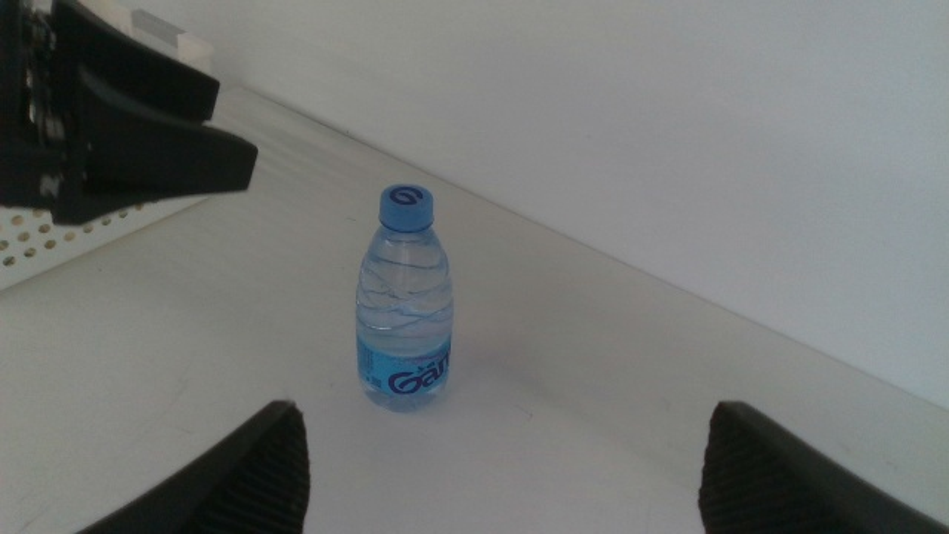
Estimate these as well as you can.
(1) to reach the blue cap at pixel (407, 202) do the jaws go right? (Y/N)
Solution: N.
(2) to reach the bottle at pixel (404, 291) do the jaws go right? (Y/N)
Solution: N.
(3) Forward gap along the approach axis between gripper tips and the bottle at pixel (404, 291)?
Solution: That'd be 27.9cm.
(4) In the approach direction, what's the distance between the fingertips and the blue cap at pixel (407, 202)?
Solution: 27.9cm.
